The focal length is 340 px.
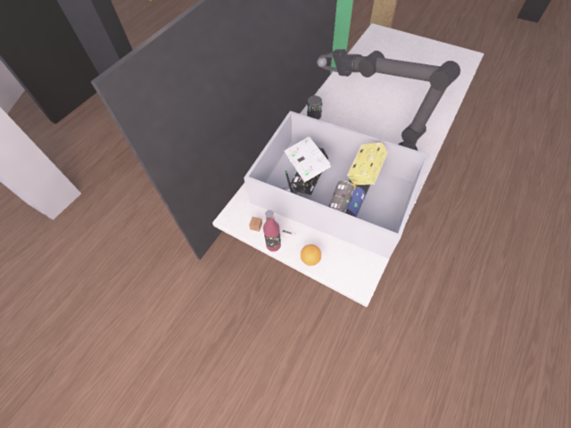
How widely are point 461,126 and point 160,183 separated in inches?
85.71

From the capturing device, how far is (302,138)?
1552 mm

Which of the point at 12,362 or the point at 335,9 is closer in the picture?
the point at 12,362

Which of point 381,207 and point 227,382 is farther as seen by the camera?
point 227,382

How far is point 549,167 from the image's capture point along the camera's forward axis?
226.1 cm

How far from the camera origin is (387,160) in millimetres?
1420

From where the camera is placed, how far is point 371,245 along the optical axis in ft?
4.10

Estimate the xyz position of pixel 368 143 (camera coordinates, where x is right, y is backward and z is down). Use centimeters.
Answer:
(34.2, -138.9, -29.1)

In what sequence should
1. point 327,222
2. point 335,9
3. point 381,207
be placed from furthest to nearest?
point 335,9 → point 381,207 → point 327,222

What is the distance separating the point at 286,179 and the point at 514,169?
1.71m

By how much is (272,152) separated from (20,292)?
1672mm

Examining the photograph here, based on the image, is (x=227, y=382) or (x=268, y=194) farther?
(x=227, y=382)

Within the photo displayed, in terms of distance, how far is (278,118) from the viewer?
2.10 meters

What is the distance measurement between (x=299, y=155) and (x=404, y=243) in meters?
0.99

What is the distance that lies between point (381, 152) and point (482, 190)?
1253mm

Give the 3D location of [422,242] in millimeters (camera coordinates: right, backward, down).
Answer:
(807, -1995, 171)

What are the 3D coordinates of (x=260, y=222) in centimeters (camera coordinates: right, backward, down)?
(-9.7, -133.4, 3.3)

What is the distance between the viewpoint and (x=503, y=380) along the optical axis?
1604 mm

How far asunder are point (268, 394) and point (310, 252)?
83.2cm

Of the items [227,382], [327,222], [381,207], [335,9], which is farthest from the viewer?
[335,9]

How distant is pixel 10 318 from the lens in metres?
1.83

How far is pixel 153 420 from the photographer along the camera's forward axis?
1561mm

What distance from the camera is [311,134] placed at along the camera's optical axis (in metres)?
1.50
